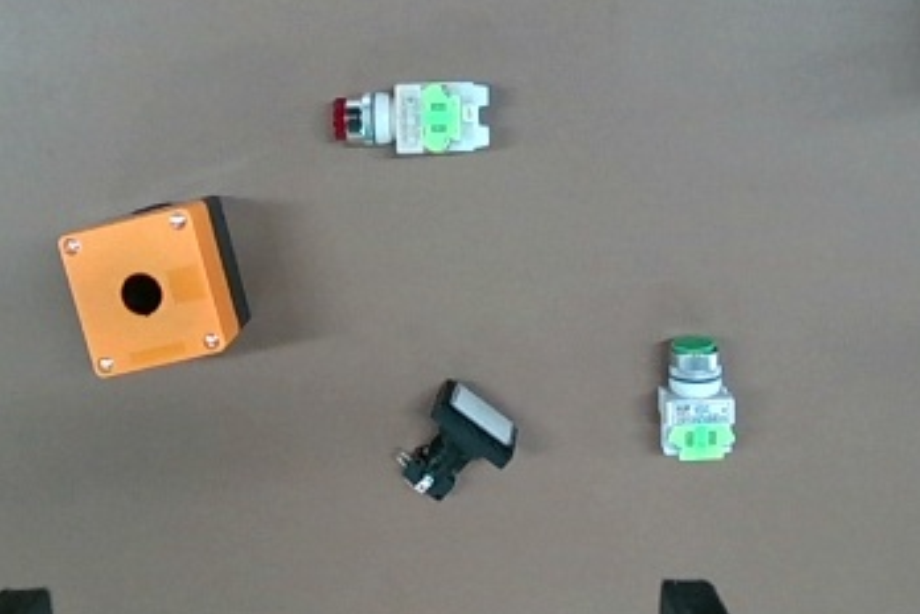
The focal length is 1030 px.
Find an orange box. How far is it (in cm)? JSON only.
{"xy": [152, 276], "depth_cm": 51.9}
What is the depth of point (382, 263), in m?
0.58
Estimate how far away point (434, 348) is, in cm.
58.4
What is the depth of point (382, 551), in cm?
60.3
